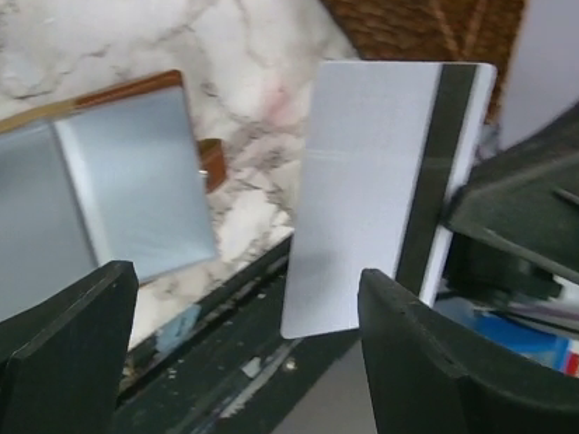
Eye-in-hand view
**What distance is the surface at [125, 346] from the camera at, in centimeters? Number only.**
14

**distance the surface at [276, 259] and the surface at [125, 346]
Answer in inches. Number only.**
11

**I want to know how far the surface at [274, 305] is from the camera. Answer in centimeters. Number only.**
41

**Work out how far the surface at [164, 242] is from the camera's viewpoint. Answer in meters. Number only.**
0.27

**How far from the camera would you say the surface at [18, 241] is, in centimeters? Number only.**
22

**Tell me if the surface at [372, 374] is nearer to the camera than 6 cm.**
No

